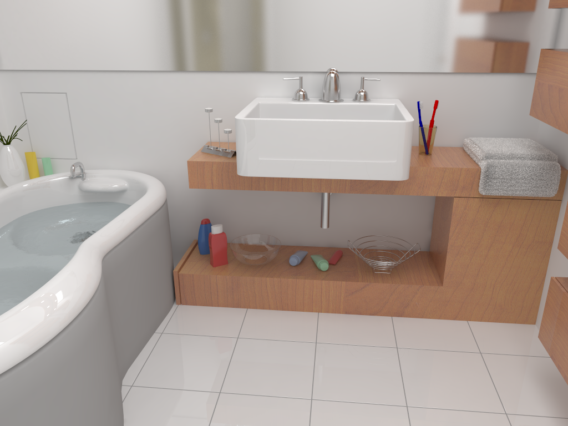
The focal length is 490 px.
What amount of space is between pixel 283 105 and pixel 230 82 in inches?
12.2

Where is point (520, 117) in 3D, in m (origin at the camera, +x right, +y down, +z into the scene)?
(1.06, -0.43, 2.21)

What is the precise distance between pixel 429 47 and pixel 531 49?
0.42m

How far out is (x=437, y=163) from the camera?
201 cm

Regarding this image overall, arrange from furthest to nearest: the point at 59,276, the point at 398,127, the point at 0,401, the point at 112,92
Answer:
the point at 112,92 > the point at 398,127 > the point at 59,276 > the point at 0,401

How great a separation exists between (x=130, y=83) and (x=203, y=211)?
717mm

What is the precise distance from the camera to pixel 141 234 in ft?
6.40

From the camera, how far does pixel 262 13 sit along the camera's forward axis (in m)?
2.16

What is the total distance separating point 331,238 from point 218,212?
1.96 ft

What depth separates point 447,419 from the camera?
1661 millimetres

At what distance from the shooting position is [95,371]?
1.32m

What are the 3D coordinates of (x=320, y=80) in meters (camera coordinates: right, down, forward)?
(0.17, -0.60, 2.24)

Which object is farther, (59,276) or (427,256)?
(427,256)

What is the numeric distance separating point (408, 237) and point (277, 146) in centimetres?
100

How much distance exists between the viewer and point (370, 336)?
6.88 ft

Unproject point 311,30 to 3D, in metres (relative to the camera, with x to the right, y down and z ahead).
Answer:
(0.12, -0.80, 2.16)

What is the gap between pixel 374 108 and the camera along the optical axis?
2129 mm

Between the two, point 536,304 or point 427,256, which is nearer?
point 536,304

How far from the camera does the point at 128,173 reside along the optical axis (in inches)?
94.1

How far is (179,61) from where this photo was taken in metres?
2.27

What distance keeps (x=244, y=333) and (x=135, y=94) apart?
1.24 m

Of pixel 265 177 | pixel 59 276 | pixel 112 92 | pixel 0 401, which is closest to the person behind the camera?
pixel 0 401

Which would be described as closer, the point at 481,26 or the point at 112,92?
the point at 481,26
